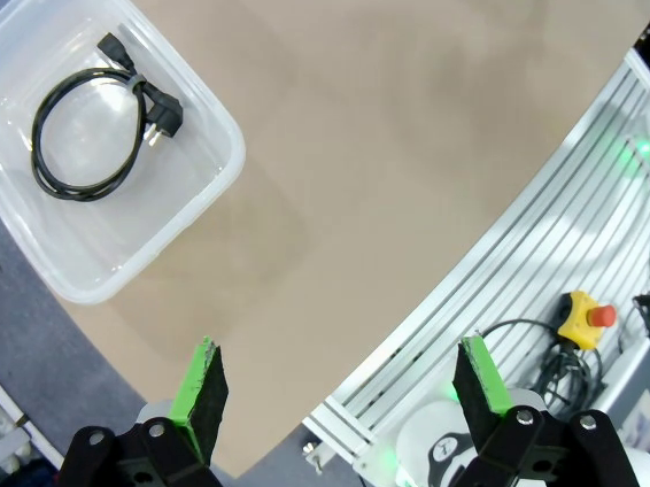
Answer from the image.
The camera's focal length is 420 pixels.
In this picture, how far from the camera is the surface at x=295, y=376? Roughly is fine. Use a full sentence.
The camera sees the surface at x=295, y=376 at a depth of 43 centimeters.

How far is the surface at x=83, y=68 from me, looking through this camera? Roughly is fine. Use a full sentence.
The image puts the surface at x=83, y=68 at a depth of 40 centimeters.

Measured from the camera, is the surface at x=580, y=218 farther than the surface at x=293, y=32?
Yes.

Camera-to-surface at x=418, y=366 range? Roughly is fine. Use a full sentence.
The camera sees the surface at x=418, y=366 at a depth of 61 centimeters.

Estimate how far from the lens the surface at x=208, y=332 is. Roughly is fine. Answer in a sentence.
The distance from the camera to the surface at x=208, y=332 comes out to 42 centimeters.

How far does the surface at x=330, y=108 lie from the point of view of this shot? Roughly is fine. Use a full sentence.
By my estimate, the surface at x=330, y=108 is 45 centimeters from the camera.

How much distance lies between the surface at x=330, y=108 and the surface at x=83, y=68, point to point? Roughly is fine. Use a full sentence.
The segment joining the surface at x=330, y=108 and the surface at x=83, y=68 has a length of 30 centimeters.

